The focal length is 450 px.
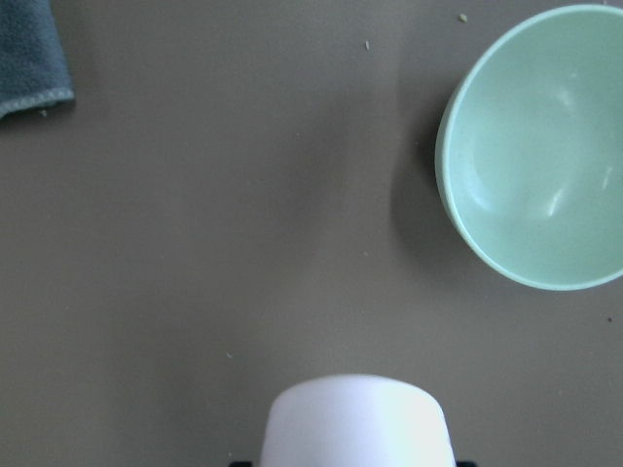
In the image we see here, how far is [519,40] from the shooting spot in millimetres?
211

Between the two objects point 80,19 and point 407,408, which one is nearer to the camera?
point 407,408

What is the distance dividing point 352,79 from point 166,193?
0.403ft

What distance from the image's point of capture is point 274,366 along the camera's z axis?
279 mm

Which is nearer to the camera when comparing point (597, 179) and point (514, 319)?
point (597, 179)

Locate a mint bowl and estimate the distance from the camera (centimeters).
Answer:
(526, 157), 26.1 centimeters

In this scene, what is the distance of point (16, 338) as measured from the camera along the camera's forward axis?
0.860 ft

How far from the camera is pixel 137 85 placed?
24.3 centimetres

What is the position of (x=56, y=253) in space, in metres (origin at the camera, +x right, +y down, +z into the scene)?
(-0.145, 0.012, 0.256)

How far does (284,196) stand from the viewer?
10.29 inches

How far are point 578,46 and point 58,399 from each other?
0.349 m

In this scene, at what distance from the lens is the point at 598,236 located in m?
0.242

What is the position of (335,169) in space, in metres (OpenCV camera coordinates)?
(0.013, -0.036, 0.261)

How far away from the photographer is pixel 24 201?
0.249 m

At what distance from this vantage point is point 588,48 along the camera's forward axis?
22.4 centimetres

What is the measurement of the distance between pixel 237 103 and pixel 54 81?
92 millimetres

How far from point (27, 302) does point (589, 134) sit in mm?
335

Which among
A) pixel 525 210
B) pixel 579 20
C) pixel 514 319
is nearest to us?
pixel 579 20
